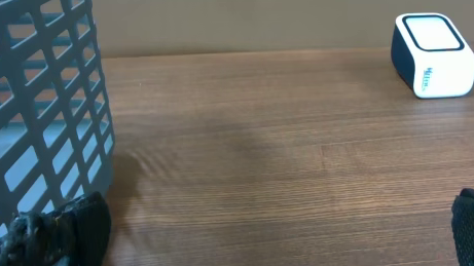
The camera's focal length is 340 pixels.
Along the approach direction, how far is the small white box @ (433, 59) past the fingertips?
[A] 168.6 cm [B] 16.2 cm [C] 35.3 cm [D] 77.2 cm
-> C
right shift needed to reach the small white box @ (433, 59)?
[A] No [B] Yes
-> B
